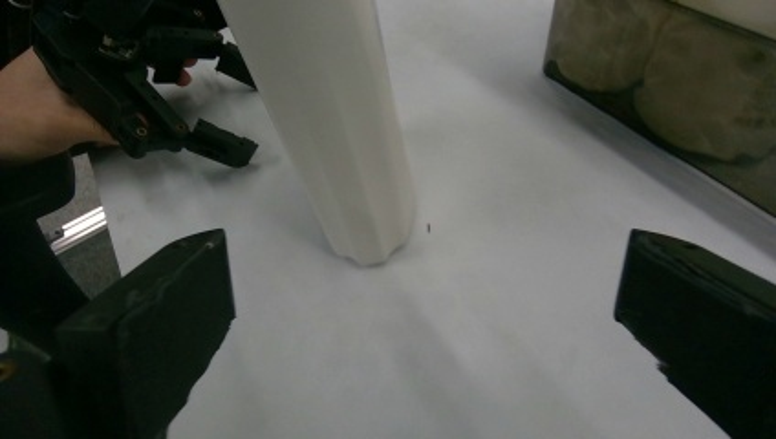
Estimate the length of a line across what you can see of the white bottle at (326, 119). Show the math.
Physical size ≈ 4.8 cm
Opposite edges: (282, 140), (390, 90)
Apparent size = √((390 - 282)² + (140 - 90)²) = 119 px
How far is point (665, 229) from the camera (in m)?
0.204
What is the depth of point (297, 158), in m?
0.167
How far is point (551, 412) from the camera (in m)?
0.166
